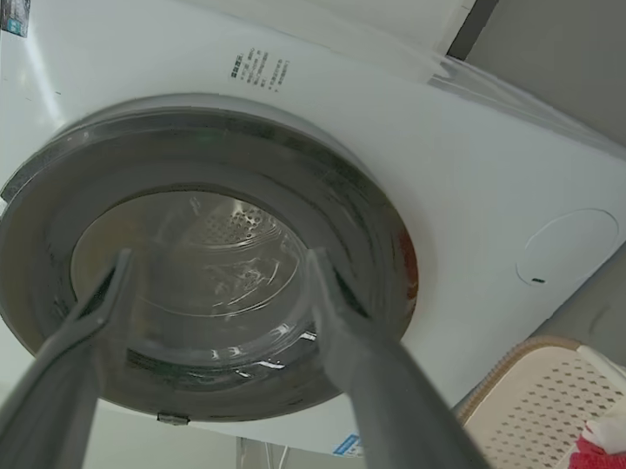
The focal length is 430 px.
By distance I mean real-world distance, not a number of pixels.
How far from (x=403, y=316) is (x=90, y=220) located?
366 mm

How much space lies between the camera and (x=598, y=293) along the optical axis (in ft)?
2.06

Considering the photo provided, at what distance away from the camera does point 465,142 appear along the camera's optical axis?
0.47m

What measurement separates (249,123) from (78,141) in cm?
14.9

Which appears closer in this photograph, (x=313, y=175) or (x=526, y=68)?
(x=313, y=175)

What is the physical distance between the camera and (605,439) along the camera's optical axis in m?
0.54

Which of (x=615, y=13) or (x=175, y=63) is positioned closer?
(x=175, y=63)

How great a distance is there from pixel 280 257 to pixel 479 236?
0.23 metres

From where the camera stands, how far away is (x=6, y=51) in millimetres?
340

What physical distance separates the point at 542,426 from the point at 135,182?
55.1 centimetres

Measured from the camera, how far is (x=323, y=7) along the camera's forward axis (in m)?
0.90

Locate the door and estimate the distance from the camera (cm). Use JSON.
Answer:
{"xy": [185, 146], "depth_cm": 36.1}

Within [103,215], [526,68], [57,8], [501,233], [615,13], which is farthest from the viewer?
[526,68]

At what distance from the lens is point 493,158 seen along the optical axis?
1.587ft

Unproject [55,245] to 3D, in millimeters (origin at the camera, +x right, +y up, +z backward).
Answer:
(-283, -12, -428)

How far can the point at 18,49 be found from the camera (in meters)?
0.34

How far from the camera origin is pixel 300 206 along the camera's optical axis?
0.43m

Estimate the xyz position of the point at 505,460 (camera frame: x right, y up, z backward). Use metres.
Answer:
(0.234, -0.281, -0.585)
